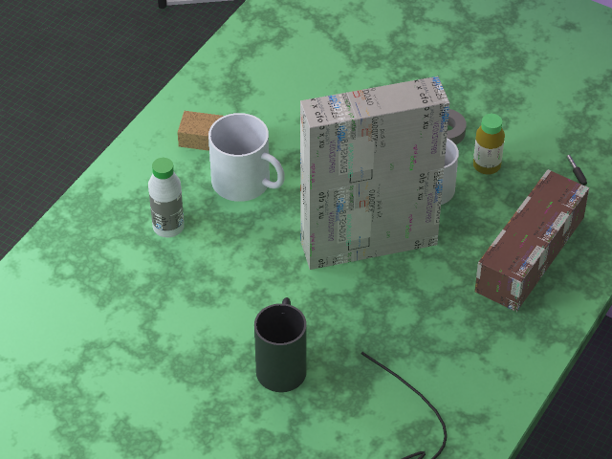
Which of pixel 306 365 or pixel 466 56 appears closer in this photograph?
pixel 306 365

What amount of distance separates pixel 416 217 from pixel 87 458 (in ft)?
1.887

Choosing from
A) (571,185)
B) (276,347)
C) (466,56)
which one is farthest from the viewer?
(466,56)

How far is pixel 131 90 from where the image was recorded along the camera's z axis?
3.788 meters

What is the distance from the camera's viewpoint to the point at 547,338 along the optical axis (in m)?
2.393

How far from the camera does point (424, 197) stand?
2415mm

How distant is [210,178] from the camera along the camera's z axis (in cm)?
259.0

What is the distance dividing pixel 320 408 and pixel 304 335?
0.113 m

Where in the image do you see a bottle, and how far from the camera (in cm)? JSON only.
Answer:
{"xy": [165, 199], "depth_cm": 245.1}

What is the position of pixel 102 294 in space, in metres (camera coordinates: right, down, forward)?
(-0.289, 0.092, 2.446)

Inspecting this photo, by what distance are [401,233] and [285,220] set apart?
0.183 meters

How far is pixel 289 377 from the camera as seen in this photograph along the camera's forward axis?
2312 millimetres

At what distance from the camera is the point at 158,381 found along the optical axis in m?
2.348

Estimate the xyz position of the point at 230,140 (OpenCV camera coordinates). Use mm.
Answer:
(-112, -134, 2578)

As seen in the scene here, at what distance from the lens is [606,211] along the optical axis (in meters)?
2.546

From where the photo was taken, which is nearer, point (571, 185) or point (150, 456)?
point (150, 456)

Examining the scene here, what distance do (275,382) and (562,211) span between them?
0.488m

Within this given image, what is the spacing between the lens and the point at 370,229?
244.0 cm
